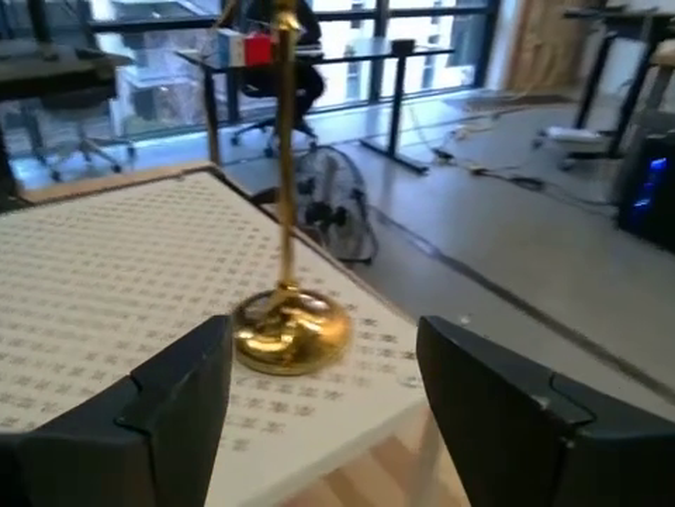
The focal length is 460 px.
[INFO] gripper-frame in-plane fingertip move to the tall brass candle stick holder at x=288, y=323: Left 1 centimetre, down 6 centimetres
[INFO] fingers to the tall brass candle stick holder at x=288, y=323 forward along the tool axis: 11 centimetres
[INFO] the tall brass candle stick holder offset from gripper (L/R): Left 1 centimetre
